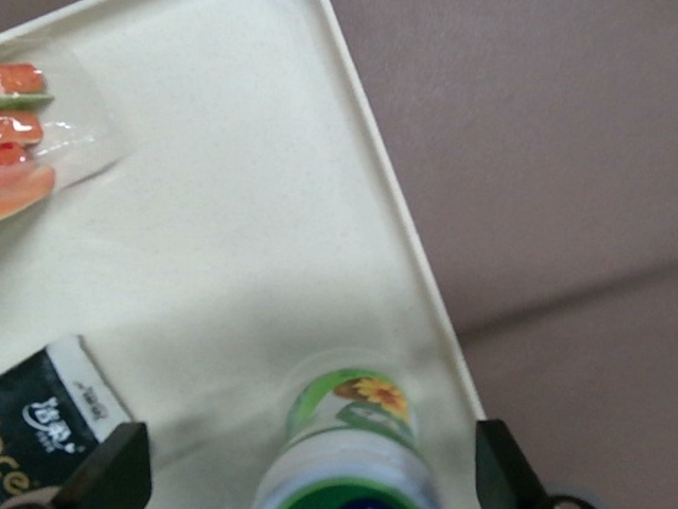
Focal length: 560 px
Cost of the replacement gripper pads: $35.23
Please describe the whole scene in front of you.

A cream tray with a raised rim sits on a brownish-grey surface. Near the bottom, a white and green container with a yellow flower on its label is between two black gripper fingers. To the left are a black-and-white packet and a clear bag holding orange and green pieces.

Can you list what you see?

Tray, green-and-white container, black-and-white packet, clear bag with orange pieces, gripper fingers

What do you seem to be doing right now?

Picking up an item

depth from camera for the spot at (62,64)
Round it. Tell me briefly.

Seen from the camera, the spot at (62,64) lies at a depth of 21 centimetres.

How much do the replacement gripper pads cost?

The replacement gripper pads cost $35.23.

